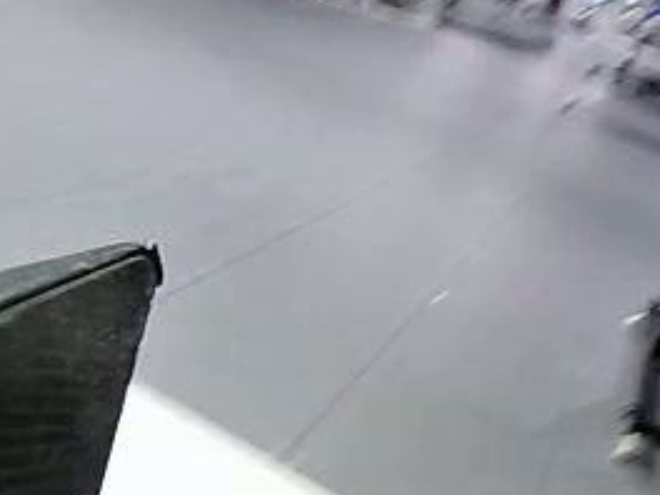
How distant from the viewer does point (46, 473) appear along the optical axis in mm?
80

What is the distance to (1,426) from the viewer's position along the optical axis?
0.073 metres

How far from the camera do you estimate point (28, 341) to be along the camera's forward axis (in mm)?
77

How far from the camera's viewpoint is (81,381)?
0.087 m
